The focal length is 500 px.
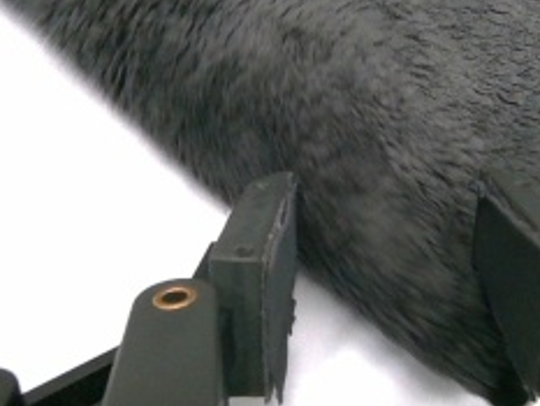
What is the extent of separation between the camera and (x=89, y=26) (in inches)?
5.08

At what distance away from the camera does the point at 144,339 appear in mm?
63

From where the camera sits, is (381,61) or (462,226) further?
(381,61)

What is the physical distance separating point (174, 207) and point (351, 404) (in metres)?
0.061

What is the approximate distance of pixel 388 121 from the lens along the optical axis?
116 millimetres

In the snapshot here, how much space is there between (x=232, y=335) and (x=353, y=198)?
4.6 cm

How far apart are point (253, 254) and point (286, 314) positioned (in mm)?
19

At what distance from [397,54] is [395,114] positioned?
0.070 feet

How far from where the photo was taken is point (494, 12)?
5.53 inches

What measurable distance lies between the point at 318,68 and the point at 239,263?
0.068m

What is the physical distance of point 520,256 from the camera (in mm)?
77

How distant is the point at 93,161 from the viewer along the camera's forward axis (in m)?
0.131

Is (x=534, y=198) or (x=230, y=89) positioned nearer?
(x=534, y=198)

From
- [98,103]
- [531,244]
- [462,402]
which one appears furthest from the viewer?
[98,103]

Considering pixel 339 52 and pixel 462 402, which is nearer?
pixel 462 402

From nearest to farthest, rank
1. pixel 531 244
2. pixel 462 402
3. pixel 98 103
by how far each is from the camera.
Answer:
1. pixel 531 244
2. pixel 462 402
3. pixel 98 103

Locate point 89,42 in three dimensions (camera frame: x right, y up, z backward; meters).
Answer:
(-0.043, 0.039, -0.127)

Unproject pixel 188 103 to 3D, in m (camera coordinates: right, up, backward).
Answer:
(-0.018, 0.023, -0.120)

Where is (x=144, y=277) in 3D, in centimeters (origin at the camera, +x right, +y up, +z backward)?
(-2.9, -1.7, -12.3)

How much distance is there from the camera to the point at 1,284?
0.407 ft

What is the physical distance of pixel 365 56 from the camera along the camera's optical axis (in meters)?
0.127

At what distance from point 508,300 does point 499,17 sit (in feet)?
0.317

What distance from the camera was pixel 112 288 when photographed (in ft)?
0.407
